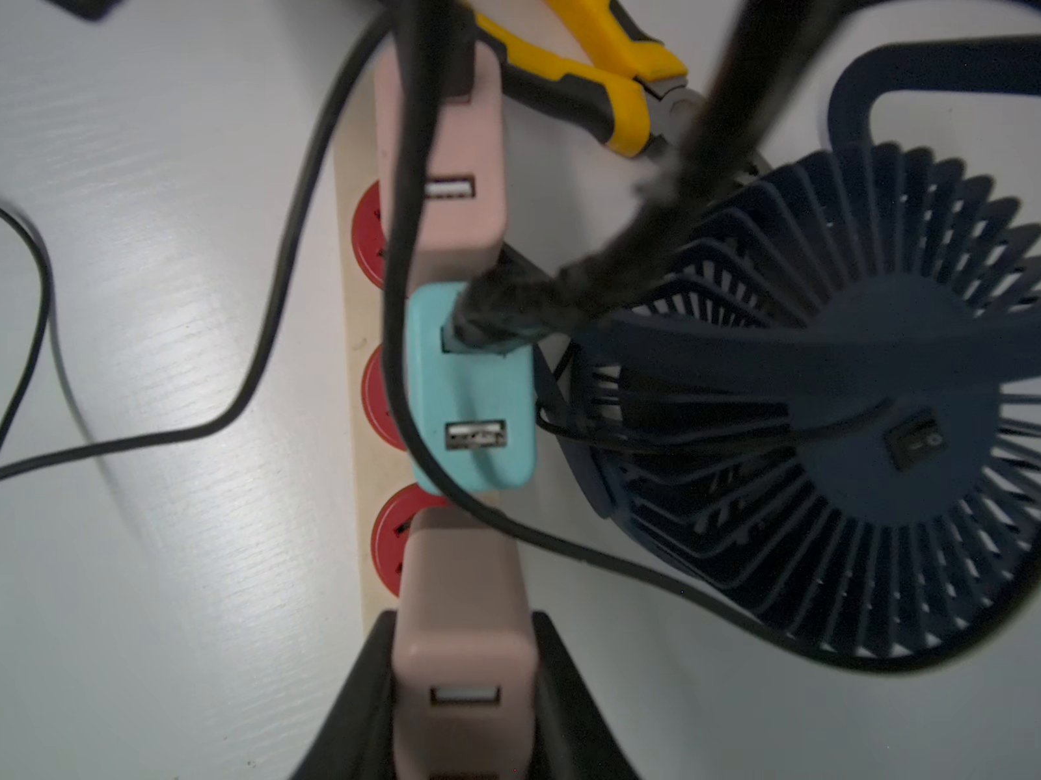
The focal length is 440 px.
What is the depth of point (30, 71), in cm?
15.0
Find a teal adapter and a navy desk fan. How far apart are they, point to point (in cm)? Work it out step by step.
Teal adapter: at (470, 391), depth: about 8.6 cm
Navy desk fan: at (838, 467), depth: about 11.0 cm
Gap in the image plane: about 9.5 cm
Depth gap = 11.0 - 8.6 = 2.4 cm
Distance = sqrt(gap in the image plane^2 + depth gap^2) = sqrt(9.5^2 + 2.4^2) = 9.8 cm
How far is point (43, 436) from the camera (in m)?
0.15
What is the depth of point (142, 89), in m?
0.15
